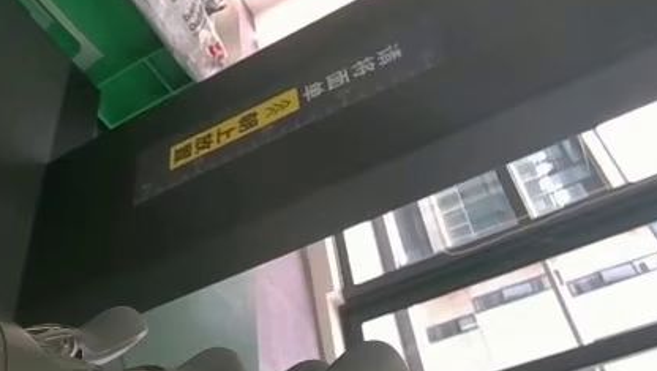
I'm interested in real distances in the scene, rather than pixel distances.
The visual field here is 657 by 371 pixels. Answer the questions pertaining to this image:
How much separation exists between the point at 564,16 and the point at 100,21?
28.8 centimetres

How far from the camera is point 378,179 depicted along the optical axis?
0.834 ft

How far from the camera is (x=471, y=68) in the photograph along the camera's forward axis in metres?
0.256

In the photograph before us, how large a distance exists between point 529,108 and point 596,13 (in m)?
0.039

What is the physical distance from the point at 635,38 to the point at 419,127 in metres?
0.072

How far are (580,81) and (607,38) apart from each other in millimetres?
16

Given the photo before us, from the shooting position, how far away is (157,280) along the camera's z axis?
10.91 inches

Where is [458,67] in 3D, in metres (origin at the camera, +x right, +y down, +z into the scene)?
(0.046, -0.043, 0.258)

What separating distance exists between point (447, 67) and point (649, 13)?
0.213 ft

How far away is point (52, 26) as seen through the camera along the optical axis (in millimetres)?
419

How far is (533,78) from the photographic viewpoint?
0.790 feet

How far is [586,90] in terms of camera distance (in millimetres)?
237

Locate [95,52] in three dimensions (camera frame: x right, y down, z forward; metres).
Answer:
(-0.154, -0.088, 0.433)

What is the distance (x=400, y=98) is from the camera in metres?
0.263

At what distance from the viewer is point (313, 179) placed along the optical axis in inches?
10.30

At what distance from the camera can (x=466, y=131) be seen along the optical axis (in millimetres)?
244

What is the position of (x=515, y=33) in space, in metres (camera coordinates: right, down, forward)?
(0.065, -0.054, 0.256)
